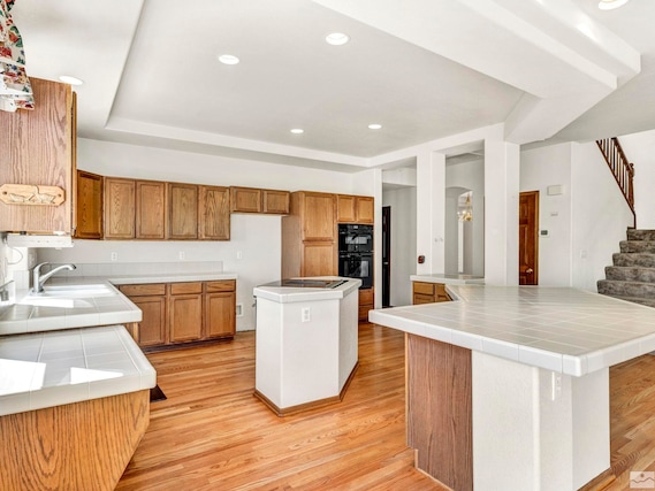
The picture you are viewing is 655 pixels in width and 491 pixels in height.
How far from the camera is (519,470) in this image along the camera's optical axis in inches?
66.0

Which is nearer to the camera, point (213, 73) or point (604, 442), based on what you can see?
point (604, 442)

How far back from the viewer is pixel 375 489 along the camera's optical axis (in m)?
2.08

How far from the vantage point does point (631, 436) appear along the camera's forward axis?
2630 mm

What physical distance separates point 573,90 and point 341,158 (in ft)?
11.6

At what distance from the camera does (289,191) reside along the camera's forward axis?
6.05 metres

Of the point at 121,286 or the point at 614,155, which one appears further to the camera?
the point at 614,155

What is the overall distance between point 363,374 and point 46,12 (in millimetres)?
3502

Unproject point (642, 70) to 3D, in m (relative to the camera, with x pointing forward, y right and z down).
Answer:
(2.98, 2.35, -1.30)

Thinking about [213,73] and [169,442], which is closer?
[169,442]

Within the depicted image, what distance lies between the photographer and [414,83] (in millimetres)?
3344

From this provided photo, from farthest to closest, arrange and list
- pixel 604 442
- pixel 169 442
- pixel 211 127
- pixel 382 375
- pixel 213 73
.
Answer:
pixel 211 127
pixel 382 375
pixel 213 73
pixel 169 442
pixel 604 442

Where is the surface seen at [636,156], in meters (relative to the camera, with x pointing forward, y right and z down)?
(6.82, 5.25, -1.51)

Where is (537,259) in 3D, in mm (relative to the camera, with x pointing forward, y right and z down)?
(5584, 2914, 192)

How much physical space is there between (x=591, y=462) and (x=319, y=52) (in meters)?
2.89

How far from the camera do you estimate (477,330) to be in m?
1.78

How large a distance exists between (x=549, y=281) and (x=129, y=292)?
531 cm

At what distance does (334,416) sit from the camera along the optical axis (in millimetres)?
2943

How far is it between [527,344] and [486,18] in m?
1.59

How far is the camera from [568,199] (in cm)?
523

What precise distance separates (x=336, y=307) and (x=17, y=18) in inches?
102

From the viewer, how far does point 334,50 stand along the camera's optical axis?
276cm

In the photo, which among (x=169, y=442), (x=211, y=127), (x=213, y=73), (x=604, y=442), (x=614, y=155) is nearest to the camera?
(x=604, y=442)
